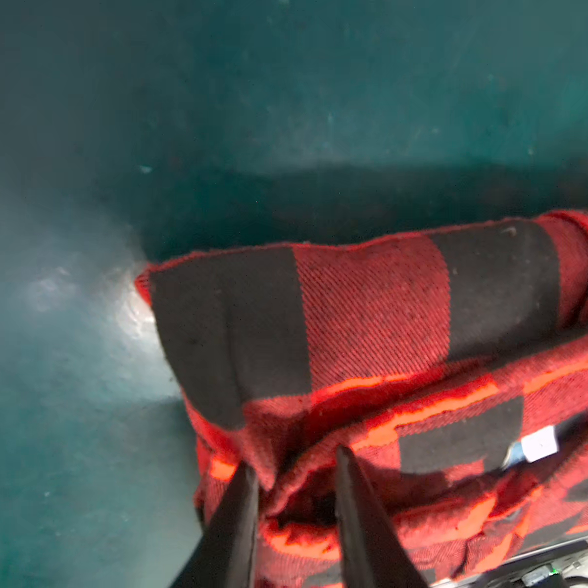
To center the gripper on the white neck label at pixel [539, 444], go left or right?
right
